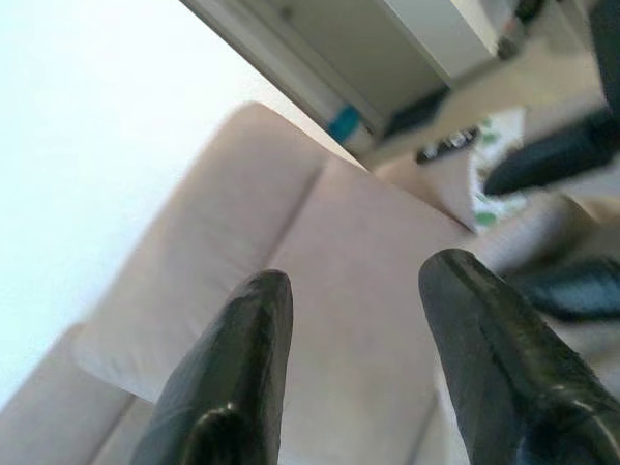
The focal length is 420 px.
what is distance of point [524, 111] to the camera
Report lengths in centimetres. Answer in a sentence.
The z-distance from the camera to point [524, 111] is 73.9 cm.
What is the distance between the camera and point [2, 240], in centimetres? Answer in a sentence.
From the viewpoint of this photo, point [2, 240] is 88.2 cm away.
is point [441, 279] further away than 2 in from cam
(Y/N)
Y.
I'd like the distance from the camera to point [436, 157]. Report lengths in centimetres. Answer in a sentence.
The z-distance from the camera to point [436, 157] is 86.7 cm.
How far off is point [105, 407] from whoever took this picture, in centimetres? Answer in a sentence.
From the viewpoint of this photo, point [105, 407] is 87.6 cm away.
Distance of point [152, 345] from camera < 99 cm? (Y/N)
Y.
